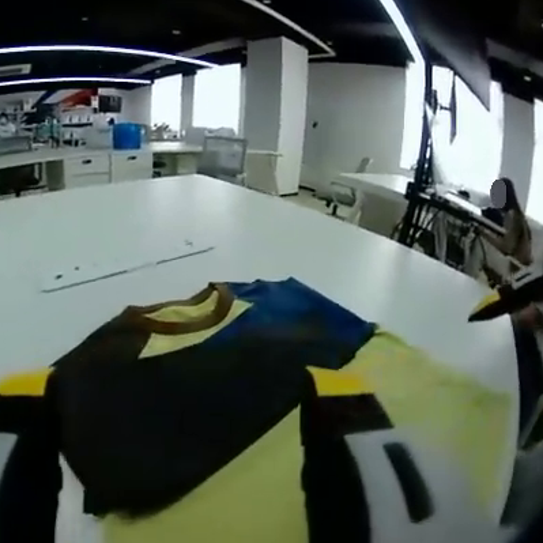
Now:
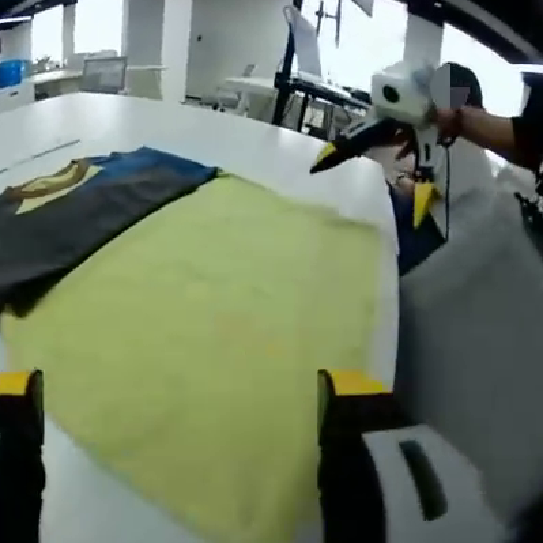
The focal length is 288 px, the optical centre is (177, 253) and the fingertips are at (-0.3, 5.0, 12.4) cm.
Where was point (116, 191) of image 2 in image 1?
[273, 349]
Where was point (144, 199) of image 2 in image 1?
[307, 369]
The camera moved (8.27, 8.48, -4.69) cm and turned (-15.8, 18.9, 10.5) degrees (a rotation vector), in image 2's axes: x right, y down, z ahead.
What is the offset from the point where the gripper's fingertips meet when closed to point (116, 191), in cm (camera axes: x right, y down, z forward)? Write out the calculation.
In image 1: (273, 349)
Lens distortion: too large to triangulate
Depth ≈ 34.0 cm
Right of the camera ≈ -7.5 cm
Down from the camera ≈ -7.6 cm
From the fingertips = (right, down, depth) - fingertips = (-7.5, -7.6, 34.0) - (-0.3, 5.0, 12.4) = (-7.2, -12.6, 21.6) cm
Between the fingers? no
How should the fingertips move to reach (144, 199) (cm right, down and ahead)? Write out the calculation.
In image 1: (307, 369)
Lens distortion: too large to triangulate
Depth ≈ 32.7 cm
Right of the camera ≈ -3.8 cm
Down from the camera ≈ -6.3 cm
From the fingertips = (right, down, depth) - fingertips = (-3.8, -6.3, 32.7) - (-0.3, 5.0, 12.4) = (-3.5, -11.3, 20.3) cm
Between the fingers? no
